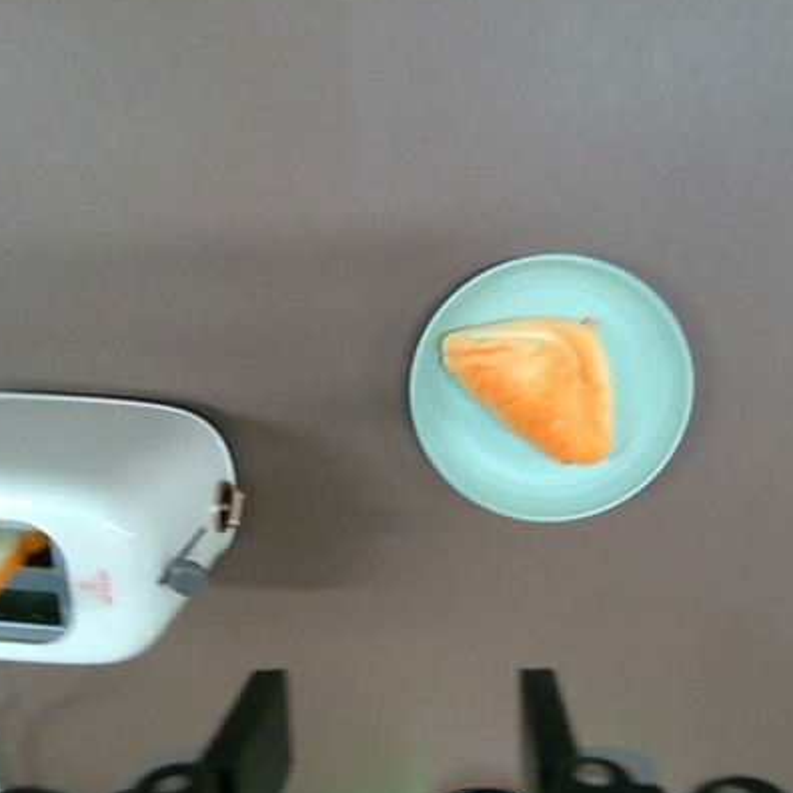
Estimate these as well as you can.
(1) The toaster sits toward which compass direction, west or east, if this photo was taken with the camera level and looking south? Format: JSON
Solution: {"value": "east"}
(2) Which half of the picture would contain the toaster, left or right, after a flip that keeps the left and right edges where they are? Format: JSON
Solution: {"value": "left"}
